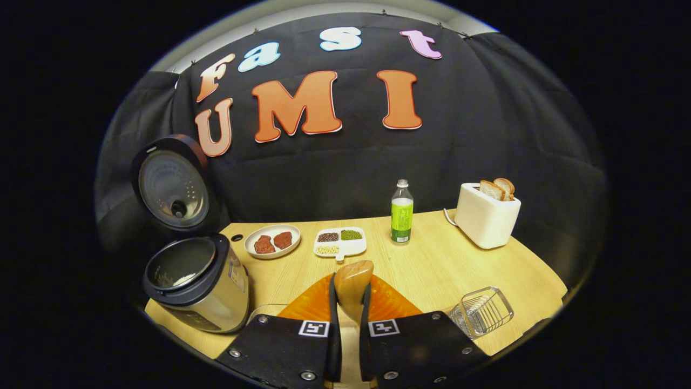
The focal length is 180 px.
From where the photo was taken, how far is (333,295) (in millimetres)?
94

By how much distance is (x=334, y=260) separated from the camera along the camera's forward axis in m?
0.440

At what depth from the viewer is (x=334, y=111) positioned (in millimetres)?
605

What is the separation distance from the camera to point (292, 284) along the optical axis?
1.131ft

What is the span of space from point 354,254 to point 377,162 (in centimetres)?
42.6

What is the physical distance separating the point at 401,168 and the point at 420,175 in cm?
9.9

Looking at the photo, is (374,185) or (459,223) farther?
(374,185)

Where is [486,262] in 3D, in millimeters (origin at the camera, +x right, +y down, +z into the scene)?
(363, 186, 306)

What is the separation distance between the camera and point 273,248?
1.623 feet

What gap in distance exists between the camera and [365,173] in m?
0.704

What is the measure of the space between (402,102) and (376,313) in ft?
2.491

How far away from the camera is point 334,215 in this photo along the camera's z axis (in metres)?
0.778

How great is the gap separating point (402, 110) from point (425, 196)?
44.5 centimetres

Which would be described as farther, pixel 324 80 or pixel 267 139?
pixel 267 139

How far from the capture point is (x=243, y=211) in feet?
2.578

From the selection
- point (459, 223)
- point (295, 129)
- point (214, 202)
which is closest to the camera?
point (459, 223)

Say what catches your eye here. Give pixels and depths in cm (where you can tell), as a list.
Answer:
- green bottle (401, 212): 45.6 cm
- rice cooker (197, 281)
- plate (272, 241): 55.3 cm
- wire basket (482, 310)
- white toaster (487, 213): 34.2 cm
- wooden spoon (353, 283): 9.6 cm

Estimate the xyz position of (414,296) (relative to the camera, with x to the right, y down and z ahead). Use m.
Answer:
(0.136, 0.223, 0.275)
